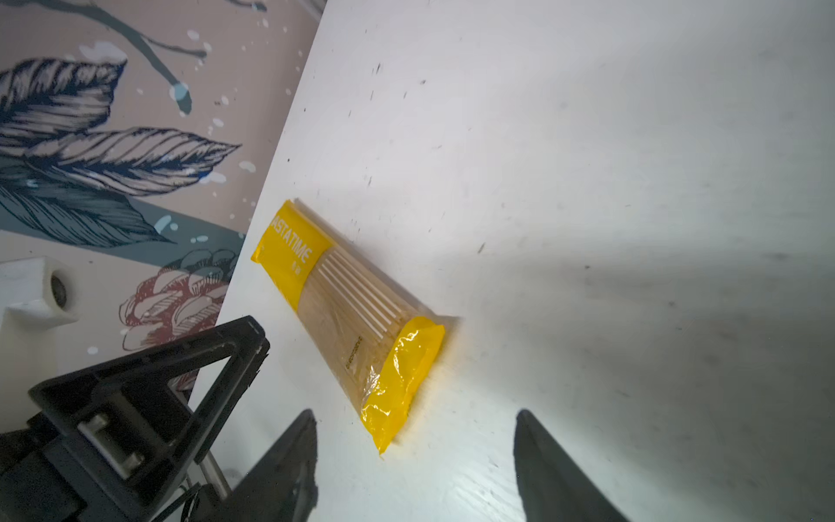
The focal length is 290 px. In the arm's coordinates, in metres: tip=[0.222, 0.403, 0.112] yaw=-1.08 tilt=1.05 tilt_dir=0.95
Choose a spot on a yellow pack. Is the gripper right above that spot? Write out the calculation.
Yellow pack: at (378, 343)
Going straight down, the gripper lands at: (520, 411)
Error right in the picture ≈ -0.090 m
Error up in the picture ≈ 0.041 m
Picture right, in the arm's axes = (cos(yaw), sin(yaw)) = (cos(-1.08), sin(-1.08)) = (0.471, -0.882)
Picture up, in the arm's axes = (-sin(yaw), cos(yaw)) = (0.882, 0.471)
Move = error right · picture right + error up · picture up = -0.090 · (0.471, -0.882) + 0.041 · (0.882, 0.471) = (-0.006, 0.099) m
Target = tip + move = (0.222, 0.403) + (-0.006, 0.099) = (0.216, 0.502) m
Length of the move = √((-0.006)² + 0.099²) = 0.099 m
Lined up (within 0.02 m)? 0.099 ≥ 0.02, so no
